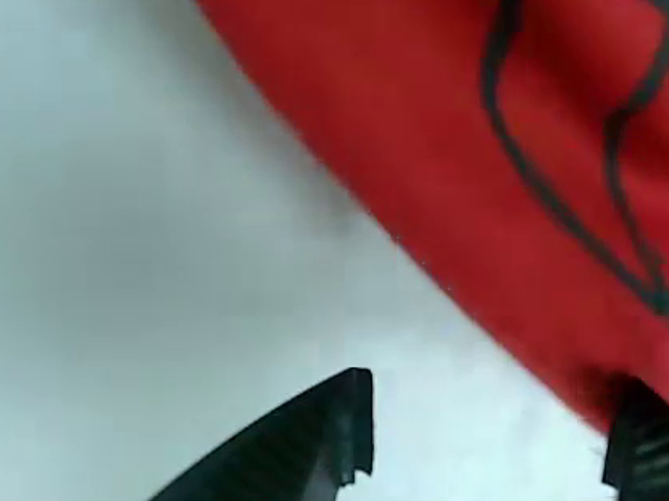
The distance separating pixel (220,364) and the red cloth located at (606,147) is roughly 3 inches.
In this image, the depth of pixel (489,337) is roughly 6 inches.
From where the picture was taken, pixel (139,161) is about 6 inches away.
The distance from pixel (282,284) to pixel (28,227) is 2 inches.
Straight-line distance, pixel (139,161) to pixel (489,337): 3 inches.
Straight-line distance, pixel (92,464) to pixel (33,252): 2 inches.
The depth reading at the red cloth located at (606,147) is 5 inches.
